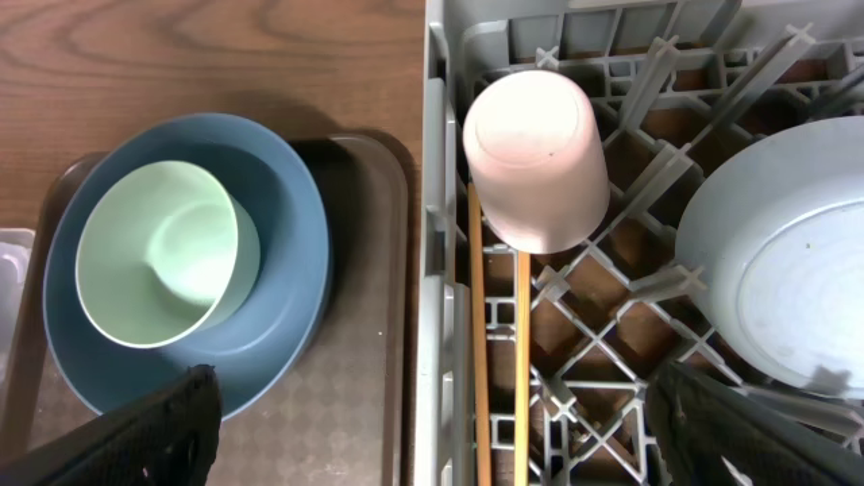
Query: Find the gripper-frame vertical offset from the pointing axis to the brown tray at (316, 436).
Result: Should be 0.162 meters down.
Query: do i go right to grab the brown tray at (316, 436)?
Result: No
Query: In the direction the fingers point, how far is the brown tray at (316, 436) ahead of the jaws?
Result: 0.132 meters more.
